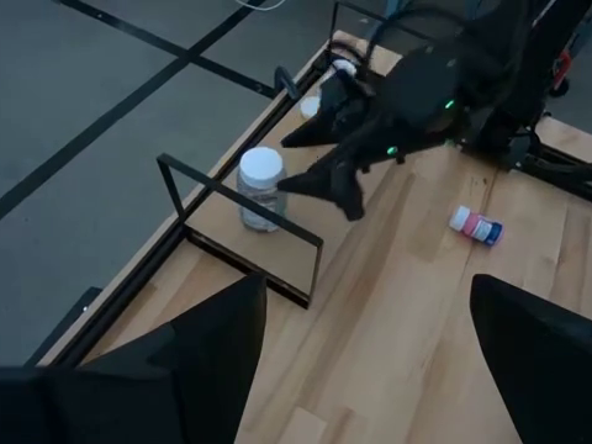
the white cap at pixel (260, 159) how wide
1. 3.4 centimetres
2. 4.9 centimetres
2.

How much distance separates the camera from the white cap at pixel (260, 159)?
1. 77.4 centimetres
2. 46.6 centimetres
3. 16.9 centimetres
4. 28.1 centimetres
2.

